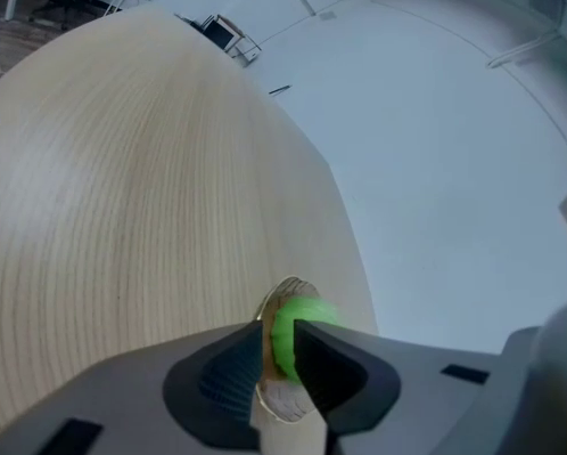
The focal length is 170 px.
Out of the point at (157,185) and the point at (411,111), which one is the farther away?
The more distant is the point at (411,111).
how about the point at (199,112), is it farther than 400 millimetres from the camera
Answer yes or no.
No.
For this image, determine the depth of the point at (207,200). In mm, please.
Maybe 160 millimetres.
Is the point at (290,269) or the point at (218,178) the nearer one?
Looks like the point at (218,178).
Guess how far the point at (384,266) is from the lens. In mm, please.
Somewhere near 695 millimetres.
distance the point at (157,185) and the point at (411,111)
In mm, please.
Close to 1137 millimetres.
